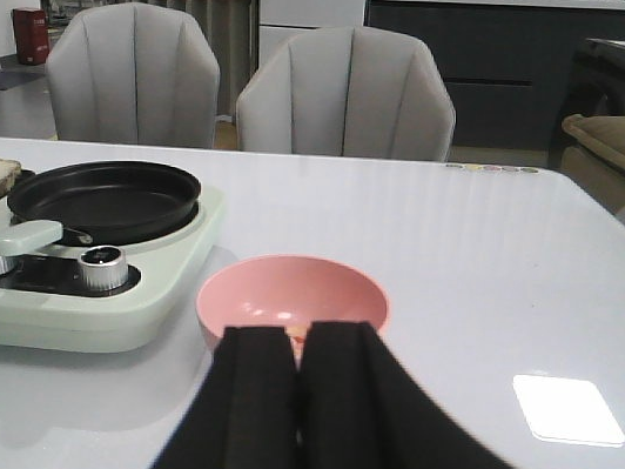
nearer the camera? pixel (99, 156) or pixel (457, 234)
Pixel (457, 234).
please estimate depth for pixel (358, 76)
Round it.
132 cm.
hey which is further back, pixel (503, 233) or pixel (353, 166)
Pixel (353, 166).
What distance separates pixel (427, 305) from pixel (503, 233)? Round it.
20 cm.
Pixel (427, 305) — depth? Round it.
52 cm.
